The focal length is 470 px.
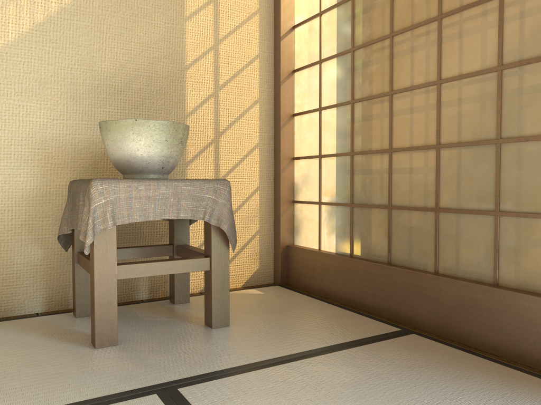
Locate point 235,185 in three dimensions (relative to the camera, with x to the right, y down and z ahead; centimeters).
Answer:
(-20, -10, 261)

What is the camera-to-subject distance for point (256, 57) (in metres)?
2.65

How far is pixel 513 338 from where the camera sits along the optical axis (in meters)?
1.53

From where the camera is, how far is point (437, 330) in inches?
70.8

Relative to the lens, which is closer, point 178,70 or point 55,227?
point 55,227

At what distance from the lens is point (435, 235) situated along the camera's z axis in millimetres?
1849

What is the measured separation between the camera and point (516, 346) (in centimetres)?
153

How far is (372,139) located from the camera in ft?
7.06

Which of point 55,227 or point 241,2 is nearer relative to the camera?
point 55,227

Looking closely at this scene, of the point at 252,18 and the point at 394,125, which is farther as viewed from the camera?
the point at 252,18

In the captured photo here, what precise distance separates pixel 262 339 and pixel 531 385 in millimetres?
868

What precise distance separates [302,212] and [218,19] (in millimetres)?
1147

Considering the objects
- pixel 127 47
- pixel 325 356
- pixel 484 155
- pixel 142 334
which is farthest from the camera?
pixel 127 47

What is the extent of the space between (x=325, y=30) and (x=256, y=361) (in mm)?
1714

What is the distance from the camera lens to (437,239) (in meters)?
1.84

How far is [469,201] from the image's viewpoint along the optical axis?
172 cm

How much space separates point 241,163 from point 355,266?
875 millimetres

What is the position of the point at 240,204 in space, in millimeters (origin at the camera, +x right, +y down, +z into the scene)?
(-170, 10, 2625)

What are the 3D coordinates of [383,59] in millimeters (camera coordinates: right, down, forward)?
(501, -635, 2082)

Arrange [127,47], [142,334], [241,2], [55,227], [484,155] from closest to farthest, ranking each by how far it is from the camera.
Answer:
[484,155] < [142,334] < [55,227] < [127,47] < [241,2]

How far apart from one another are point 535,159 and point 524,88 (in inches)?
9.3

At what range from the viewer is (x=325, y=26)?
244 centimetres

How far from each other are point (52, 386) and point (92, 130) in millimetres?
1258
